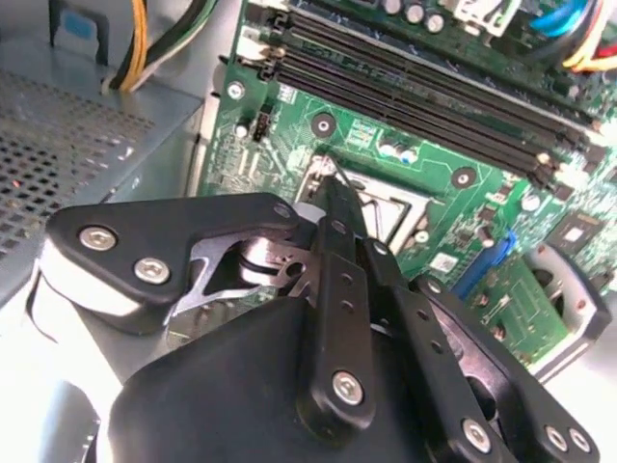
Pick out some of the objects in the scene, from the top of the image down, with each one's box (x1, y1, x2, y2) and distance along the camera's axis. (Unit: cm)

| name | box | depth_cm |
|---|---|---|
| green expansion card | [200, 0, 617, 366] | 19.0 |
| black cable | [525, 0, 602, 64] | 12.5 |
| black cable | [110, 0, 208, 90] | 15.3 |
| yellow cable | [562, 0, 612, 70] | 12.3 |
| yellow cable | [120, 0, 147, 91] | 13.0 |
| blue cable | [544, 0, 586, 38] | 12.3 |
| yellow cable | [130, 1, 148, 88] | 15.1 |
| yellow cable | [573, 1, 612, 72] | 12.9 |

